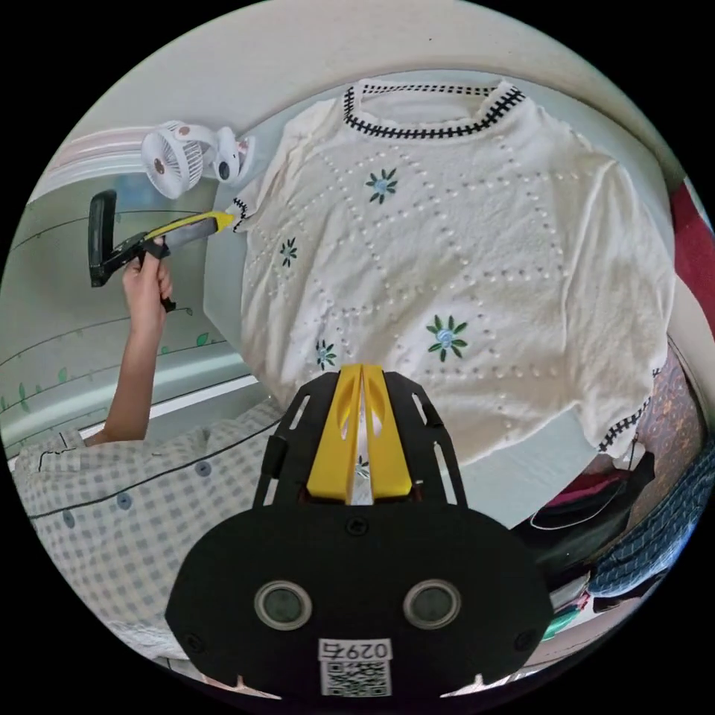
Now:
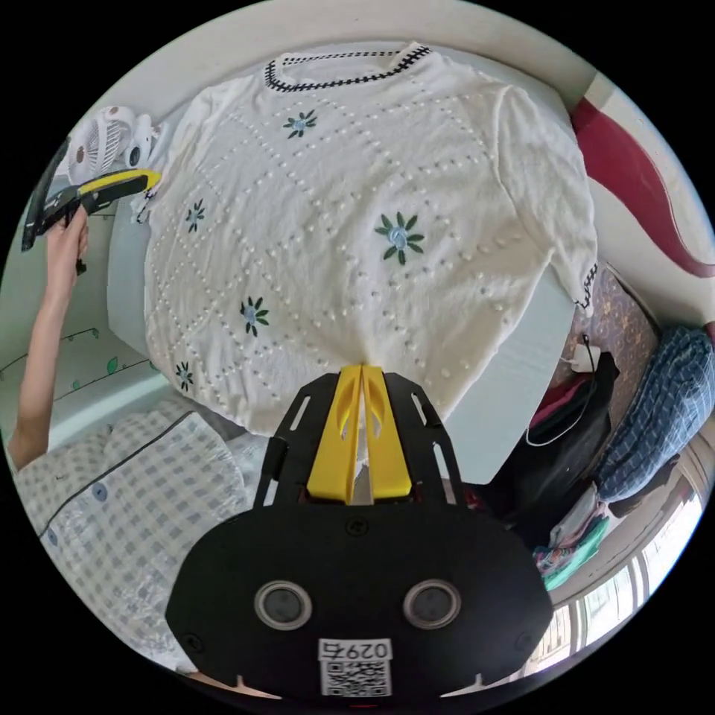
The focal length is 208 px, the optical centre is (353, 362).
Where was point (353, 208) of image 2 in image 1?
[413, 301]
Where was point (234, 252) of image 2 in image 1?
[315, 299]
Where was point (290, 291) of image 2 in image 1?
[354, 349]
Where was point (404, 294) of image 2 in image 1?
[435, 384]
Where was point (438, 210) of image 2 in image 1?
[488, 324]
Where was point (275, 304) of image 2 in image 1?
[342, 354]
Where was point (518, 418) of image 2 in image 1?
[499, 506]
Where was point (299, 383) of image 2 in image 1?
hidden
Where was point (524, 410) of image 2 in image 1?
[507, 502]
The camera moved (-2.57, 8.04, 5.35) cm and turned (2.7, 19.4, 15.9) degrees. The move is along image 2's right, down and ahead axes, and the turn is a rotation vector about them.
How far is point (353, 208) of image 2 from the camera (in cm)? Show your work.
Same point in image 1: (413, 301)
Lens distortion: too large to triangulate
Depth by eye: about 15.8 cm
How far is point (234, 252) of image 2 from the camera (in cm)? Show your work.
Same point in image 1: (315, 299)
Lens distortion: too large to triangulate
Depth by eye: about 19.7 cm
